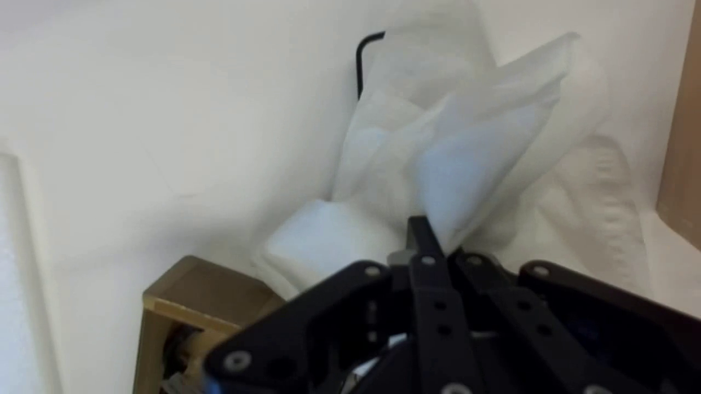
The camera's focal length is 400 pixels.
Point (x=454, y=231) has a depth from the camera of 0.144 m.
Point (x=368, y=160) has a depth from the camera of 0.185 m.
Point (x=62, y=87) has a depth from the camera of 0.226 m.
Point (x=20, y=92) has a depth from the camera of 0.231 m.
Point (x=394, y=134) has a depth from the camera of 0.178 m.
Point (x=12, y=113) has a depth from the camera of 0.237 m.
